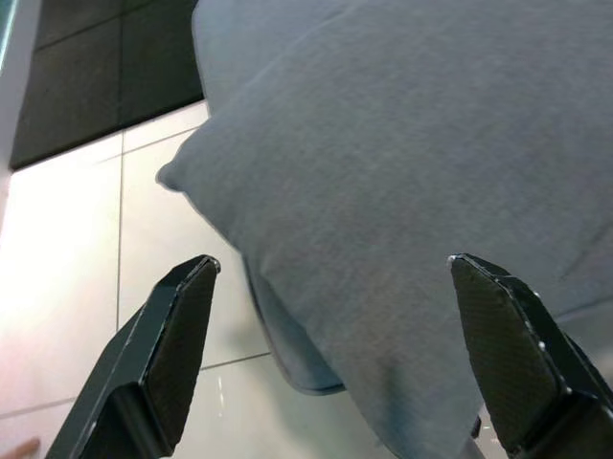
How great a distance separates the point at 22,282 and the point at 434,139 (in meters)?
0.974

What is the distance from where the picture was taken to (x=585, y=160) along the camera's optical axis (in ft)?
0.676

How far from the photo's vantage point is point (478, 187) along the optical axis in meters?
0.210

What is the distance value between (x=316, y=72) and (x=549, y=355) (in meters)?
0.229

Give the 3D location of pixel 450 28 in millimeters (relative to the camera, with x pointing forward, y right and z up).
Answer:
(240, 90, 125)

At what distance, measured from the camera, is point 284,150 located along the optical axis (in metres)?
0.250

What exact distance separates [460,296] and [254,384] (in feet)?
2.003

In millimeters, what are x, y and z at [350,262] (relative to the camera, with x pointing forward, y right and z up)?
(226, 25, -20)

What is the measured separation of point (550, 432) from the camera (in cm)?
6.9

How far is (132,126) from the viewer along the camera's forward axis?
37.70 inches

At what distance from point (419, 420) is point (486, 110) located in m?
0.176

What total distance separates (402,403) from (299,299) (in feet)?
0.271

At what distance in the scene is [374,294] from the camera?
22.0 cm

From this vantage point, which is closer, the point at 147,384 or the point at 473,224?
the point at 147,384

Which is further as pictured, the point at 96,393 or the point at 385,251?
the point at 385,251

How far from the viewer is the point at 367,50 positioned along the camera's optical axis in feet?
0.821

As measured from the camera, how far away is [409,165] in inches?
8.68

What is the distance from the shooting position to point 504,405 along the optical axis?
0.083 metres

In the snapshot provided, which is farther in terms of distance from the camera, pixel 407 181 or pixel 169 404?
pixel 407 181

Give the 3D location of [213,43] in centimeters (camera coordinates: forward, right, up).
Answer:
(48.6, -11.7, 23.2)

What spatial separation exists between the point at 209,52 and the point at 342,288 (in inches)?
15.22
